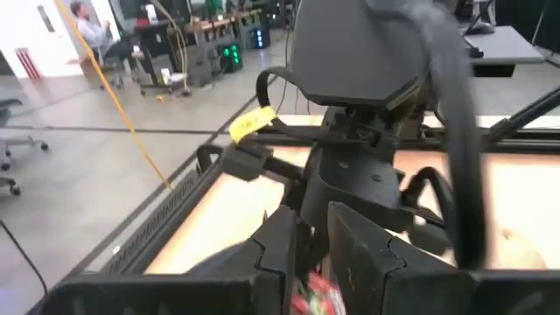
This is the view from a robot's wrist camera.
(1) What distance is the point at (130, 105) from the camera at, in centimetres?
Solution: 381.6
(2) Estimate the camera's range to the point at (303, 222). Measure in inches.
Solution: 8.9
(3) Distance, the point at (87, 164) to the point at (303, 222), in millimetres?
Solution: 2860
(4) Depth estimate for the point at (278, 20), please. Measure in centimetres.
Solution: 572.8
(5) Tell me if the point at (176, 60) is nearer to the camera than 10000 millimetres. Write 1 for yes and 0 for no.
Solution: 1
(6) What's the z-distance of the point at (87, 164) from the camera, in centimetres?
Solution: 248.9
